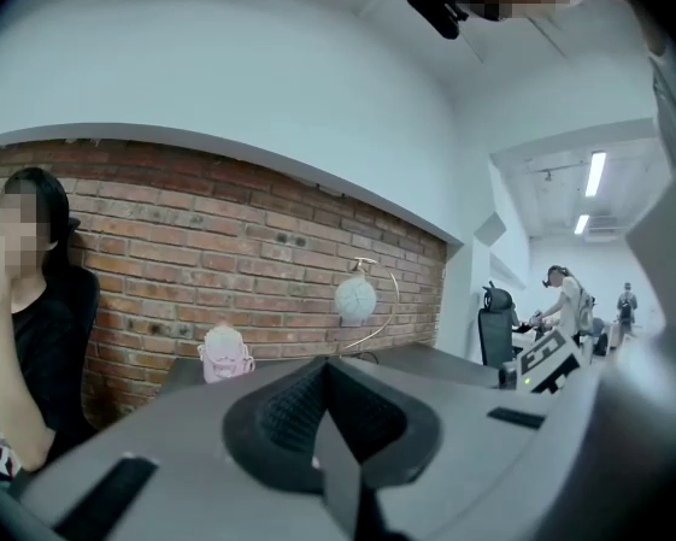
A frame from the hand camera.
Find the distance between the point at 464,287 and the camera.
I'd estimate 105.3 centimetres.
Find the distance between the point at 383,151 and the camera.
I'd estimate 68.0 centimetres.
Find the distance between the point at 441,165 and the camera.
I'd estimate 94.8 centimetres.
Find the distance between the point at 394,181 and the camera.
I'd estimate 71.0 centimetres.
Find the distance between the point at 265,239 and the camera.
I'd estimate 57.9 centimetres.
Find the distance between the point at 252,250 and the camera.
I'd estimate 55.7 centimetres.
